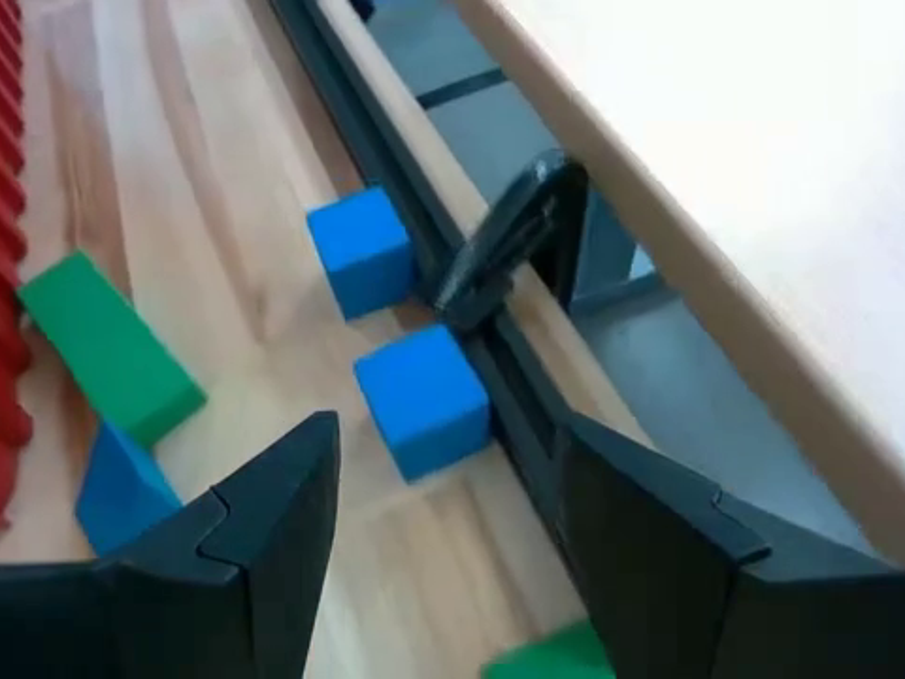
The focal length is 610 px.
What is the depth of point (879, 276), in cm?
16.6
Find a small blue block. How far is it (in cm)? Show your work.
Position in the image: (425, 393)
Edges: (398, 341), (457, 461)
Apparent span = sqrt((457 - 398)^2 + (461 - 341)^2) = 134 px
Real span ≈ 4.1 cm
Depth = focal length * real span / apparent span = 610 * 4.1 / 134 = 18.7 cm
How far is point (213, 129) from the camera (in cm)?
30.7
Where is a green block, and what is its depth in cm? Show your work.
Position in the image: (138, 387)
Edges: (75, 377), (142, 321)
Apparent span = sqrt((142 - 75)^2 + (377 - 321)^2) = 87 px
Real span ≈ 2.9 cm
Depth = focal length * real span / apparent span = 610 * 2.9 / 87 = 20.3 cm
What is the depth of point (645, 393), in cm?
19.0
